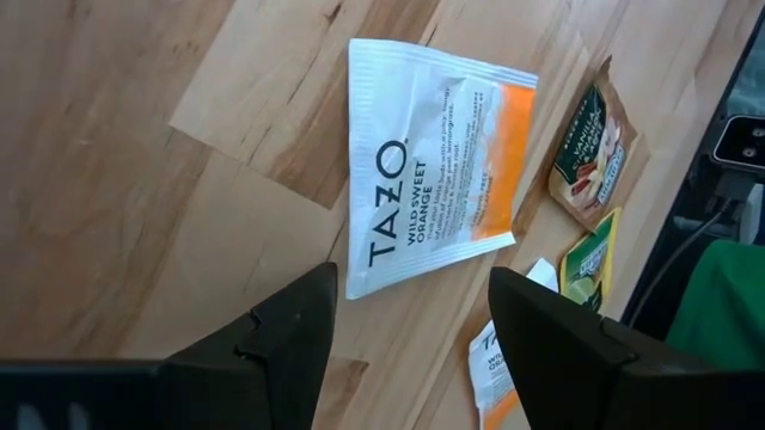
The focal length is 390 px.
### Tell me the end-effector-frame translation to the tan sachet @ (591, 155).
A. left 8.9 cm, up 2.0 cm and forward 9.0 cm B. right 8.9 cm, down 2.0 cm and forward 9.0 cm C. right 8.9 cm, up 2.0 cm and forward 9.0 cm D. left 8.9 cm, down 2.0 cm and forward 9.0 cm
C. right 8.9 cm, up 2.0 cm and forward 9.0 cm

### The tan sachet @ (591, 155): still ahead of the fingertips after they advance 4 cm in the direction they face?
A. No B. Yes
B. Yes

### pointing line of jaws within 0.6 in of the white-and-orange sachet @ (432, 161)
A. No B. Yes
A. No

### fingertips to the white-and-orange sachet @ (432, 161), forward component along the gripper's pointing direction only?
1.9 cm.

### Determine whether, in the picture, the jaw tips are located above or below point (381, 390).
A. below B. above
B. above

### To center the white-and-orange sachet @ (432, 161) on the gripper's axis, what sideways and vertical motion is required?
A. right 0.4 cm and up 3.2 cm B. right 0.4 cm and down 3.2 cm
A. right 0.4 cm and up 3.2 cm

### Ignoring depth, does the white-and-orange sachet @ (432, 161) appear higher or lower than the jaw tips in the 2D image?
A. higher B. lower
A. higher

